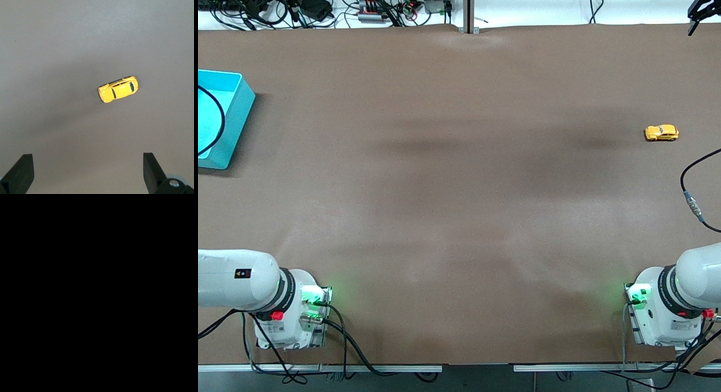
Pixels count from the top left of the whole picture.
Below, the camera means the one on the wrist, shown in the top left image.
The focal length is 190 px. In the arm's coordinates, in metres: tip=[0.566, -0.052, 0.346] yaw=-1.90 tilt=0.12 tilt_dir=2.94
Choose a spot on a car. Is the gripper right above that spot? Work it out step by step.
Car: pixel (117, 89)
Going straight down, the gripper lands at: (94, 80)
Gap right in the image ≈ 0.060 m
Gap up in the image ≈ -0.022 m
Image right, in the arm's axes = (cos(yaw), sin(yaw)) = (cos(-1.90), sin(-1.90)) = (-0.323, -0.946)
Image up, in the arm's axes = (-sin(yaw), cos(yaw)) = (0.946, -0.323)
Move = gap right × image right + gap up × image up = 0.060 × (-0.323, -0.946) + (-0.022) × (0.946, -0.323) = (-0.040, -0.050) m
Target = tip + move = (0.566, -0.052) + (-0.040, -0.050) = (0.526, -0.102) m
Distance to move = √((-0.040)² + (-0.050)²) = 0.064 m
Lined up (within 0.02 m)? 0.064 ≥ 0.02, so no
